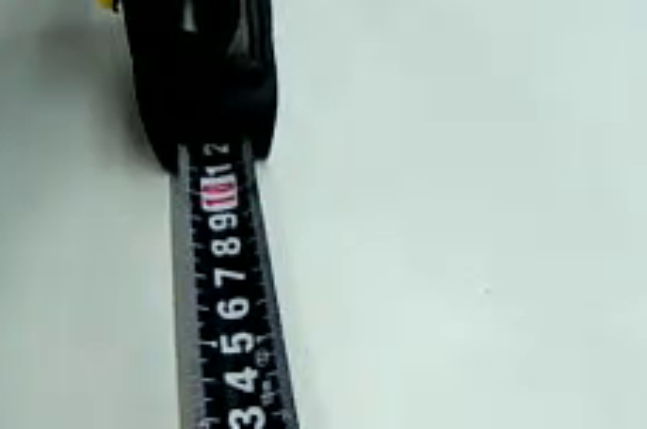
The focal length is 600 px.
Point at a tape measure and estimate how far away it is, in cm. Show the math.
Position in the image: (235, 368)
Endpoints: (186, 359), (284, 346)
Size in the image = √((284 − 186)² + (359 − 346)²) = 99 px
Physical size ≈ 2.3 cm
Depth = focal length × physical size ÷ size in the image = 600 × 2.3 ÷ 99 = 13.9 cm
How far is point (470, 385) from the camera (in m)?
0.143
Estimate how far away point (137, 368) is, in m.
0.152
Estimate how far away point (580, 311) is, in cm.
15.3
